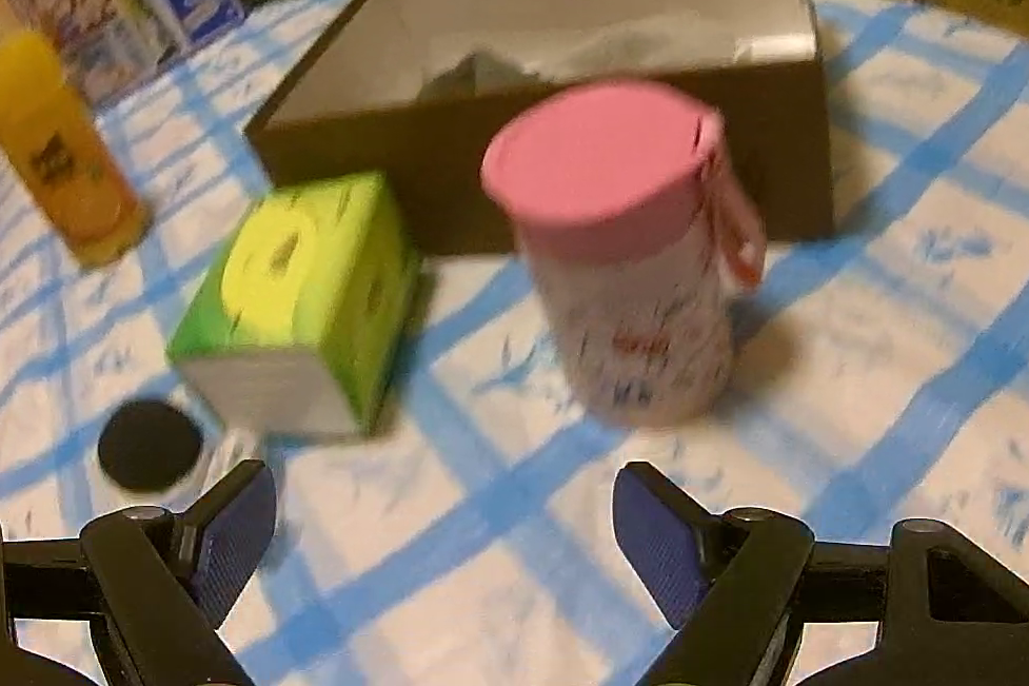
### If you stood beside the camera facing the same way as the lens, which side is the orange bottle at 39,121 on, right or left?
Left

### Tap the orange bottle at 39,121 on its side farthest from the pink-lidded cup. Does it scoot right or left as the camera sees it?
Right

